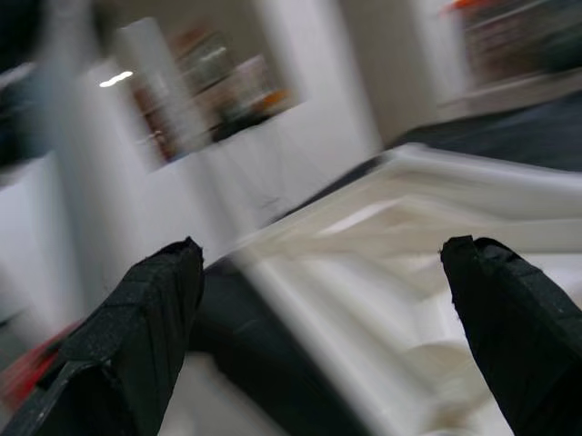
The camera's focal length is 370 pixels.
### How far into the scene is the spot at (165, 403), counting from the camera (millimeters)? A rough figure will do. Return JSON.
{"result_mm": 76}

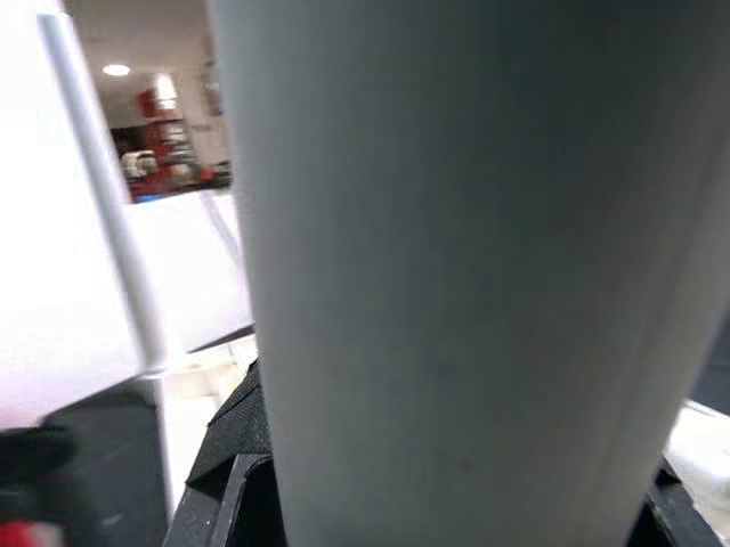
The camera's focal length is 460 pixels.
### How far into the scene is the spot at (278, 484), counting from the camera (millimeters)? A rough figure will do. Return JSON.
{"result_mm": 66}

